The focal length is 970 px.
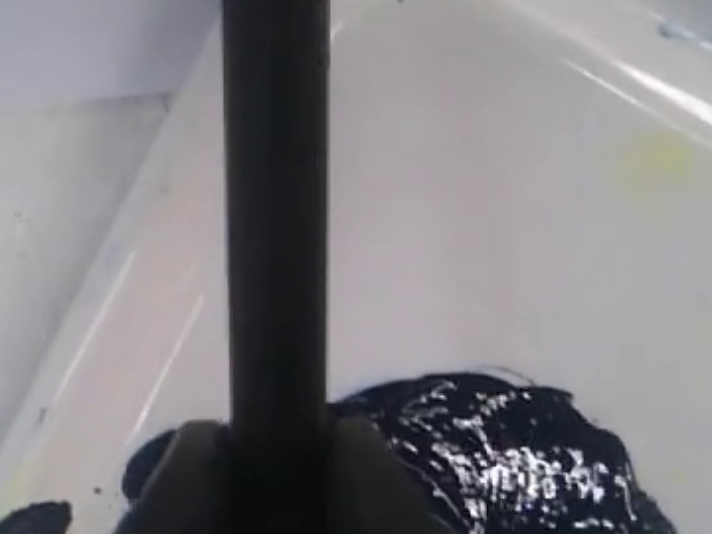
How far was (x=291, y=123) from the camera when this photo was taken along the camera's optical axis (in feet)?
0.301

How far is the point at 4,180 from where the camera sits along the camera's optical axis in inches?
6.57

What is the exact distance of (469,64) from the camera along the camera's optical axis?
16.3 centimetres

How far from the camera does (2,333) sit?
0.573 feet

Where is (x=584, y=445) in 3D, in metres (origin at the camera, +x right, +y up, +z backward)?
(0.041, -0.032, -0.183)

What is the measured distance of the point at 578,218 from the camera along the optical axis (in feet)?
0.560

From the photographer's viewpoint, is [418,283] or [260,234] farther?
[418,283]

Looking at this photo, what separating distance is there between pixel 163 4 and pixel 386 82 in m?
0.040

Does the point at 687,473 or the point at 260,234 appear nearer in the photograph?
the point at 260,234

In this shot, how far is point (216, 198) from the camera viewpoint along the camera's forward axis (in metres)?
0.167

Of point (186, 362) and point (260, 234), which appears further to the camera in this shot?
point (186, 362)

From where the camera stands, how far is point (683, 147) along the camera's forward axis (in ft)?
0.551

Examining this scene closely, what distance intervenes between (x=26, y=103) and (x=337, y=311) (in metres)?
0.065

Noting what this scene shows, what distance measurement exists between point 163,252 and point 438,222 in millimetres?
49

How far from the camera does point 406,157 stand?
0.167 m

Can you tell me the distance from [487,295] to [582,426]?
0.099ft

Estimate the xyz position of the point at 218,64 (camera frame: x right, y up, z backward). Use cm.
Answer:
(-2.3, 3.4, -16.2)

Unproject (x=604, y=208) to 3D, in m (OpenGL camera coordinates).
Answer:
(0.042, 0.010, -0.171)

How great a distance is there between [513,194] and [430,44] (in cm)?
2.9

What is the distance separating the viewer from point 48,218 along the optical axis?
169mm
